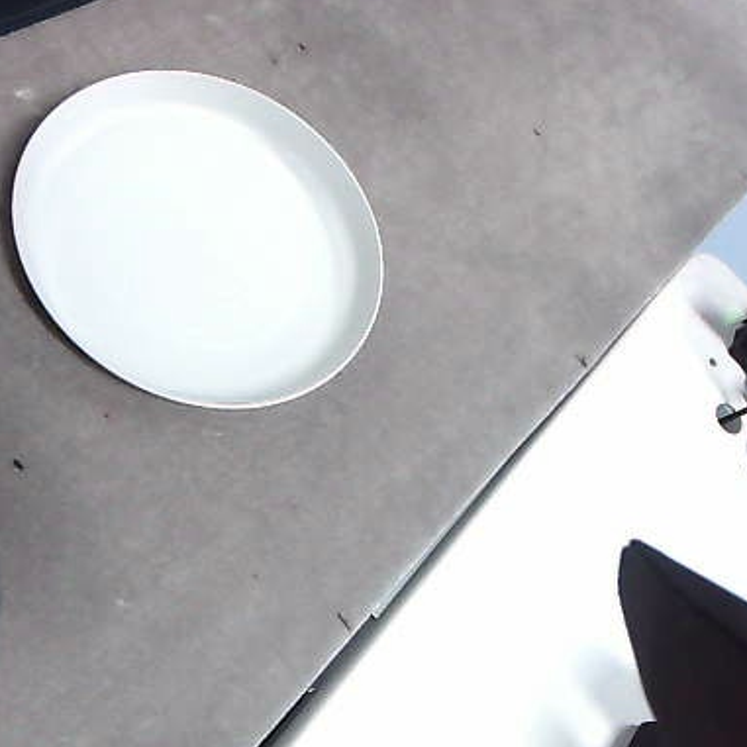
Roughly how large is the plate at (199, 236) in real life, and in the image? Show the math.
Physical span ~ 18.8 cm
Edge pixels: (24, 152), (371, 325)
Span in pixels = sqrt((371 - 24)**2 + (325 - 152)**2) = 388 px
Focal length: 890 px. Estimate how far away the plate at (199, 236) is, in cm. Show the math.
Distance from the camera = focal length * physical span / span in pixels = 890 * 18.8 / 388 = 43.1 cm
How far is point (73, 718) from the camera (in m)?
0.348
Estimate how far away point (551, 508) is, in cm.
47.5
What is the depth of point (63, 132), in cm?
43.5
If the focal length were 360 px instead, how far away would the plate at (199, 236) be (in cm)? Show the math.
Distance from the camera = focal length * physical span / span in pixels = 360 * 18.8 / 388 = 17.4 cm
